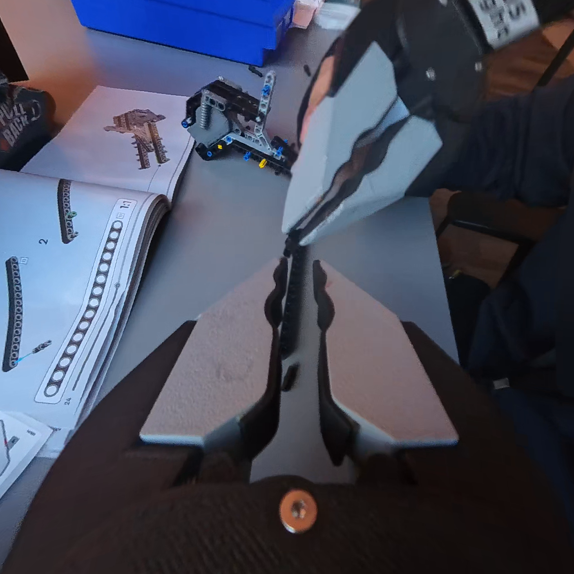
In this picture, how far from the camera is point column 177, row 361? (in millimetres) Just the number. 83
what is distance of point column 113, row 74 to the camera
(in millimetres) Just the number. 411
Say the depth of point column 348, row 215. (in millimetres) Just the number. 151
